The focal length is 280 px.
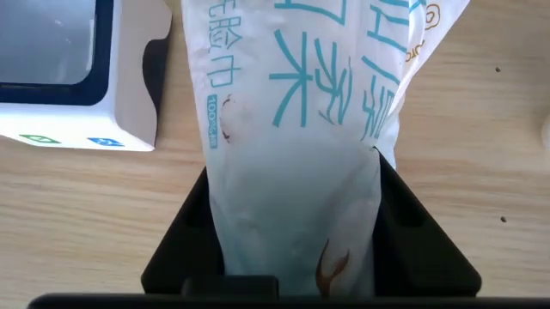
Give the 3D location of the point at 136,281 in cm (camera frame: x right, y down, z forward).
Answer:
(-8.9, 8.4, 18.4)

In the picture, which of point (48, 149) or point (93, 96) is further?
point (48, 149)

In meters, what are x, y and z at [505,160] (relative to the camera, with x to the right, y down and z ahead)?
(0.153, 0.004, 0.181)

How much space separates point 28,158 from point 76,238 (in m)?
0.07

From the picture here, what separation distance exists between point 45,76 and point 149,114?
56 millimetres

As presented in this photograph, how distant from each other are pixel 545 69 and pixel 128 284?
313 mm

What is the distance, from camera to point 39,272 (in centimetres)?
18.8

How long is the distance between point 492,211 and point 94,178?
0.27 metres

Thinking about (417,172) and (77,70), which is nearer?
(77,70)

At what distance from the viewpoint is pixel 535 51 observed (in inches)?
7.45

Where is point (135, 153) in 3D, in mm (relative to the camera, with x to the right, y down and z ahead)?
(-96, -1, 197)

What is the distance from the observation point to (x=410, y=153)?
187 millimetres

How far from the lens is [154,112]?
18.8 centimetres

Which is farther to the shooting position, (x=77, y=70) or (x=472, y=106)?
(x=472, y=106)

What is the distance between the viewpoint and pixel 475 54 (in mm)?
192

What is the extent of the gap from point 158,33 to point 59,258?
164 mm

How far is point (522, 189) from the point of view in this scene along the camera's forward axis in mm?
178

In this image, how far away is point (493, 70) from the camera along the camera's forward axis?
0.623ft

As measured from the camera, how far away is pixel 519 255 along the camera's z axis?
17.2 centimetres

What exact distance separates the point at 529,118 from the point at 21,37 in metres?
0.30

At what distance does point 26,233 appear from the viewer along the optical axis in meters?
0.19
